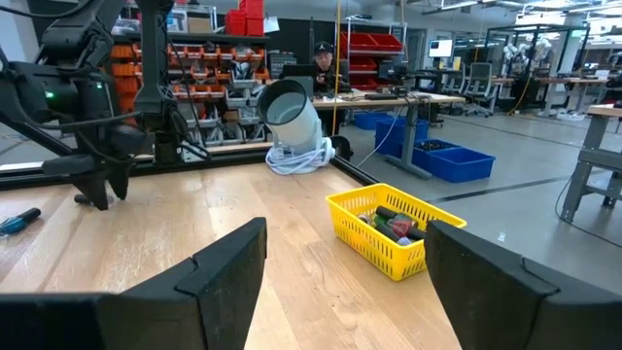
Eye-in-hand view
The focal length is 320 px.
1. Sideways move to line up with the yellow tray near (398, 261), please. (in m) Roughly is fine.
0.08 right
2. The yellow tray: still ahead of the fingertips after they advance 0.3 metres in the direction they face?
nope
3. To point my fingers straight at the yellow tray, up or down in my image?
down
